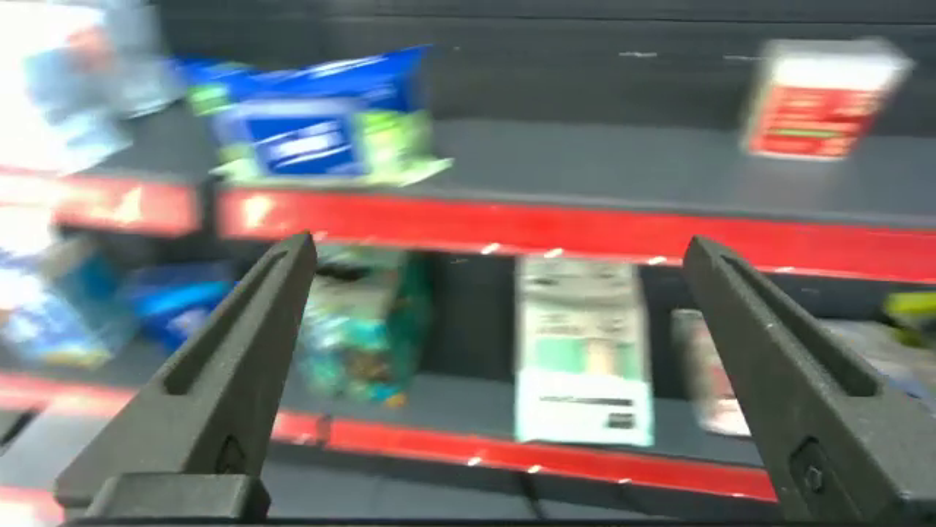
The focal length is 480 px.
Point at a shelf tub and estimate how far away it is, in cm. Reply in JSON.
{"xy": [815, 100], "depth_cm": 38.1}
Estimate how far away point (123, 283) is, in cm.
79.1
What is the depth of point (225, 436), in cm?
8.1
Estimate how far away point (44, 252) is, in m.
0.667
